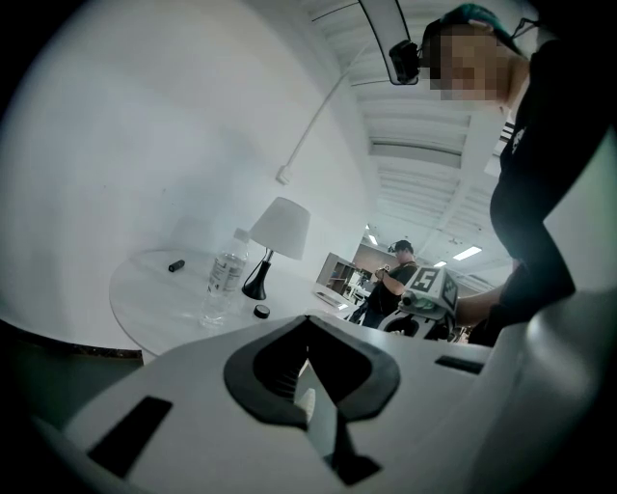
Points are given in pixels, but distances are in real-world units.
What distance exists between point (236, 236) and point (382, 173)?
2631 millimetres

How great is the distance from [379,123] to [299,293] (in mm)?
1986

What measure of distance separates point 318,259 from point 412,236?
12.359ft

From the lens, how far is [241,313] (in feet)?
1.240

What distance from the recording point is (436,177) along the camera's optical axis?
1.552m

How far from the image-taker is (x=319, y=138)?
0.952 metres

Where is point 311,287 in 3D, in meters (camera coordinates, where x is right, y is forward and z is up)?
(0.029, 0.994, -0.283)

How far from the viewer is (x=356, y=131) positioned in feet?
4.189

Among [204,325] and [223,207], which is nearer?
[204,325]

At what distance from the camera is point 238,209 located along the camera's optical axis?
28.20 inches

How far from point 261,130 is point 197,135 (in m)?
0.334

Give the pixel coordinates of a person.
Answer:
[390,275]

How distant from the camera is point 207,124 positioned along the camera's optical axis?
44.5cm

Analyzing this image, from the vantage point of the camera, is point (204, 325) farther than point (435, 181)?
No

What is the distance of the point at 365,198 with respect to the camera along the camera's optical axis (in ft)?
6.624

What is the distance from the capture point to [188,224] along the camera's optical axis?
21.57 inches

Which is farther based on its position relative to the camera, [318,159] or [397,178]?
[397,178]

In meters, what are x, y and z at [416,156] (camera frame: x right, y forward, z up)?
(1.289, 1.317, 1.063)
